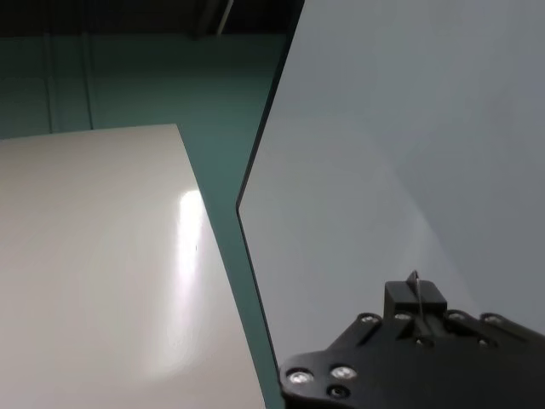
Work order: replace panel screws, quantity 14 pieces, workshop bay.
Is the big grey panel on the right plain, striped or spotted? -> Plain
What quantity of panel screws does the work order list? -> The work order lists 14 pieces.
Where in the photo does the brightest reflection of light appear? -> On the left panel
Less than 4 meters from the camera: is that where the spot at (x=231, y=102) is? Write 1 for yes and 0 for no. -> 1
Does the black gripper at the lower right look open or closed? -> The gripper looks closed.
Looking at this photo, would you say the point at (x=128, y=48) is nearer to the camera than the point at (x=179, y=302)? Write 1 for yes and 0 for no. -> 0
